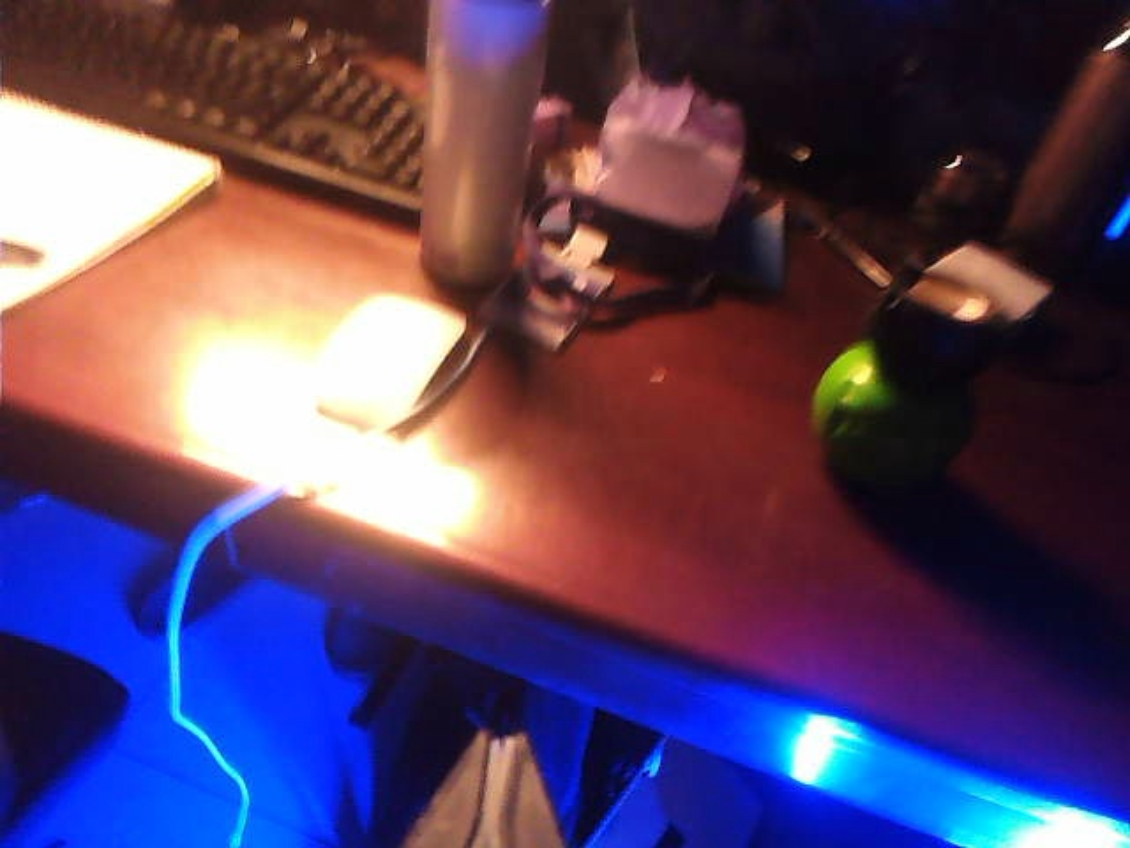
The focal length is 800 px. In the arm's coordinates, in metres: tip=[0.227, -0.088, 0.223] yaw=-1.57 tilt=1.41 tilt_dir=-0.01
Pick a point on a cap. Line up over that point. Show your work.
Cap: at (934, 329)
Going straight down, the gripper lands: below the picture
Error right in the picture ≈ 0.191 m
Error up in the picture ≈ 0.288 m
Picture right, in the arm's axes = (cos(yaw), sin(yaw)) = (cos(-1.57), sin(-1.57)) = (0.001, -1.000)
Picture up, in the arm's axes = (-sin(yaw), cos(yaw)) = (1.000, 0.001)
Move = error right × picture right + error up × picture up = 0.191 × (0.001, -1.000) + 0.288 × (1.000, 0.001) = (0.288, -0.191) m
New position = tip + move = (0.227, -0.088) + (0.288, -0.191) = (0.515, -0.279) m
Length of the move = √(0.288² + (-0.191)²) = 0.346 m
Already lined up (within 0.02 m)? 0.346 ≥ 0.02, so no
